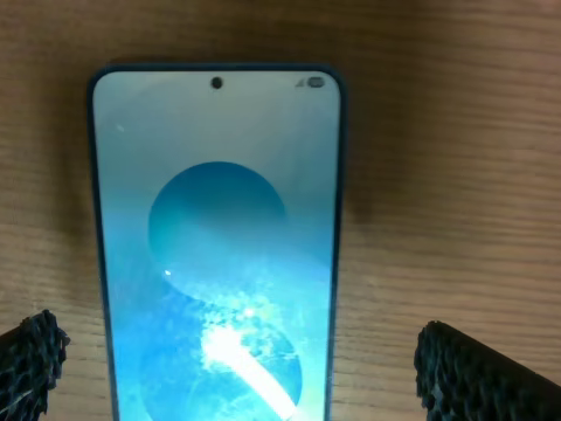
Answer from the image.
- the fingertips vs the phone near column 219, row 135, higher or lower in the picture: lower
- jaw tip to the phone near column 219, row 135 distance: 58 millimetres
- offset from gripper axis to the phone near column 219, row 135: 5 millimetres left and 43 millimetres up
